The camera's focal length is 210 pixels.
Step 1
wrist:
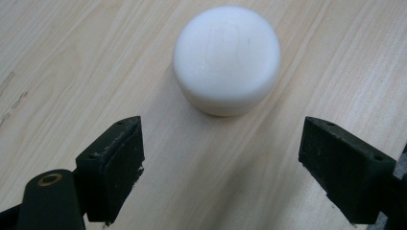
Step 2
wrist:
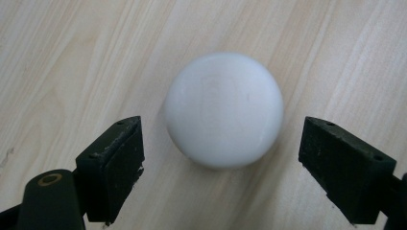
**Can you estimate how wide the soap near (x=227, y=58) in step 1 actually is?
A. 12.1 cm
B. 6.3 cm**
B

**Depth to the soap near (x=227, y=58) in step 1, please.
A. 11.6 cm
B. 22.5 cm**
A

